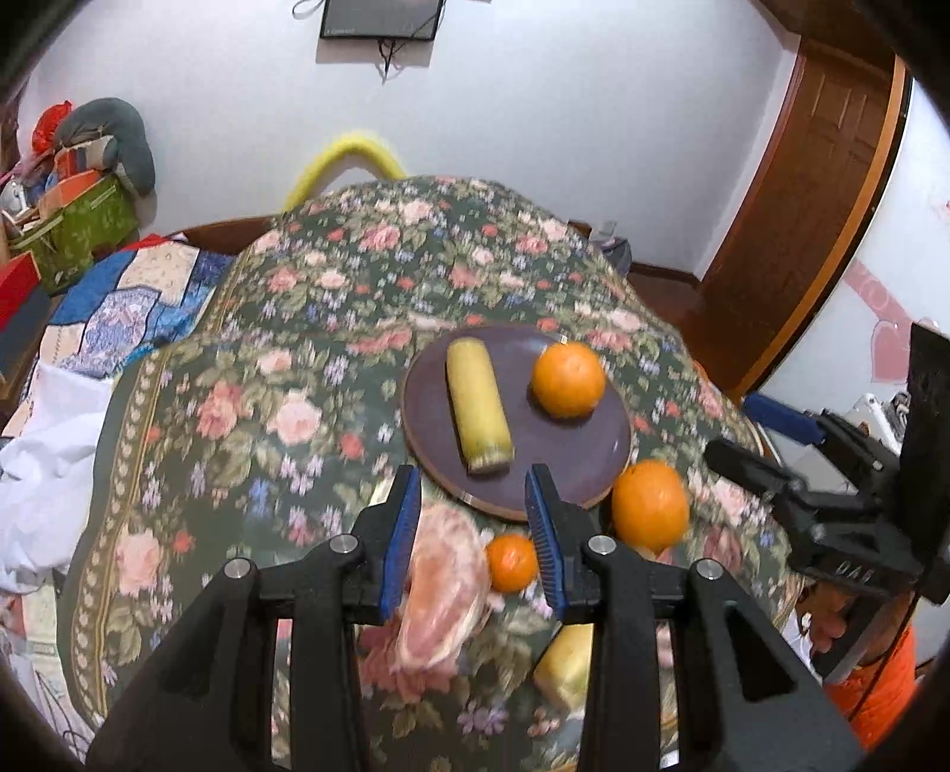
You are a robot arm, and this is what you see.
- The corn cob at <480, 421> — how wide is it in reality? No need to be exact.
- about 0.03 m
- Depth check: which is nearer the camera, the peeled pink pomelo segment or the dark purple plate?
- the peeled pink pomelo segment
